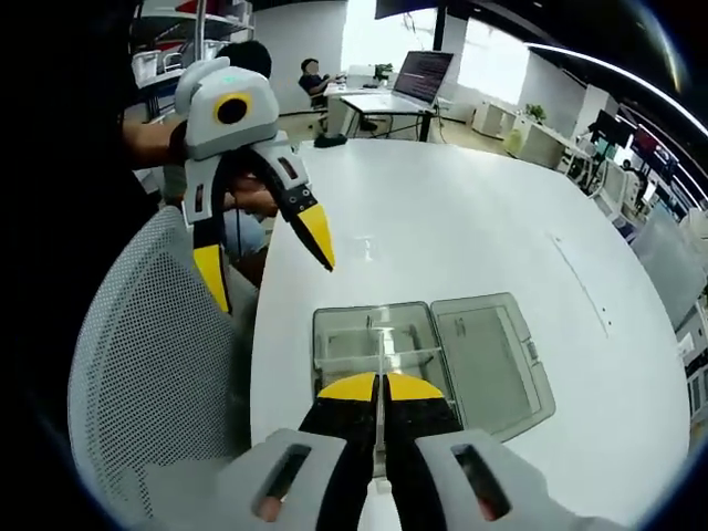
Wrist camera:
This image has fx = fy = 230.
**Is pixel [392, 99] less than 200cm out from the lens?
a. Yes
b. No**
a

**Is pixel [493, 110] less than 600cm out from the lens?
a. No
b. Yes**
b

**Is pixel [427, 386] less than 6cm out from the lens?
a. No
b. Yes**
a

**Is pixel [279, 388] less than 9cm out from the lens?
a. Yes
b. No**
b

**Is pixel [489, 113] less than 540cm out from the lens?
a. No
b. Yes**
b

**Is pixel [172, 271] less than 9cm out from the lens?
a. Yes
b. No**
b

